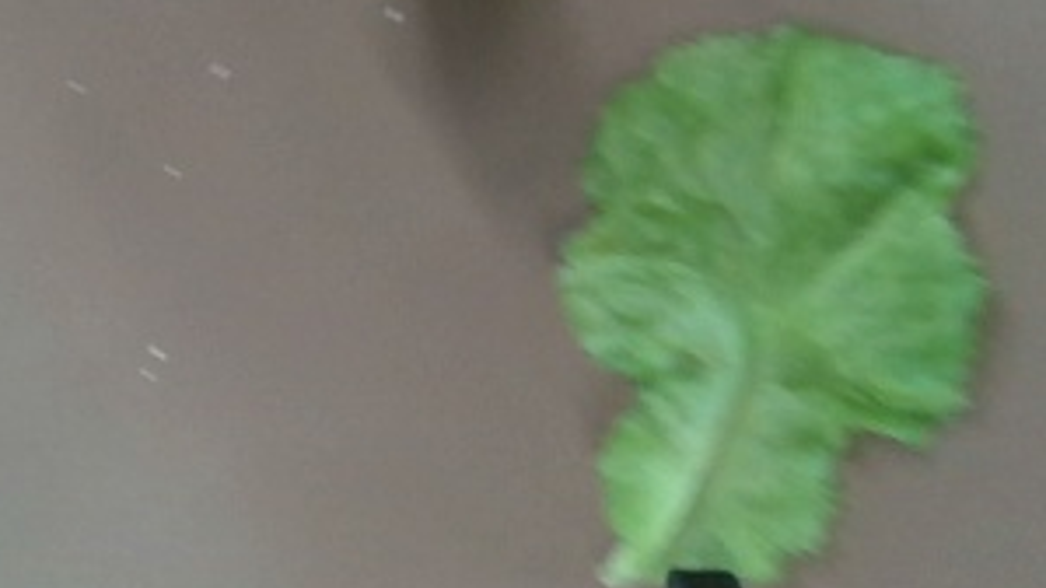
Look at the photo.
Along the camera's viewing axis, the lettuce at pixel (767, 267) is 0.371 meters out.
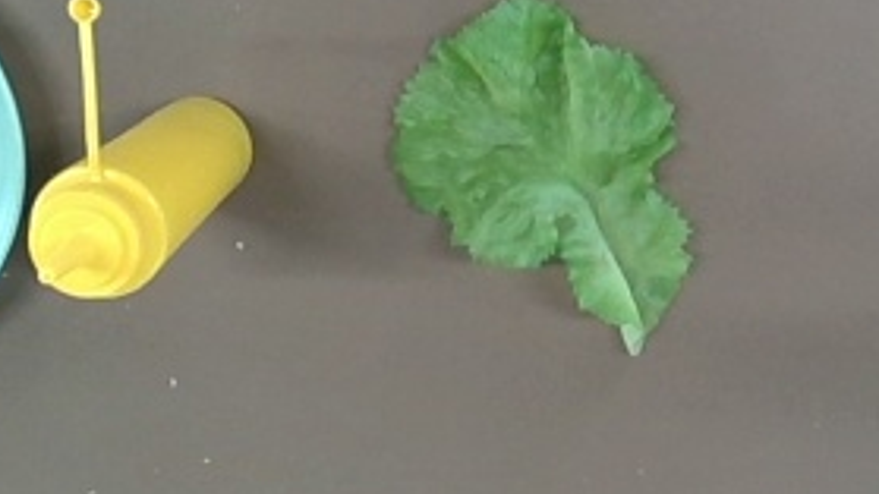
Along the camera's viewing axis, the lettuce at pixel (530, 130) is 0.542 meters out.
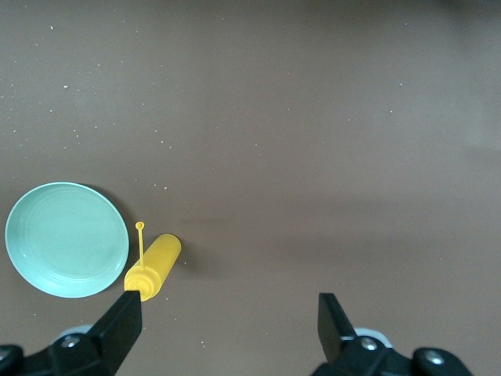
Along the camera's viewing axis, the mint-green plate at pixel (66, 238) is 0.515 meters out.
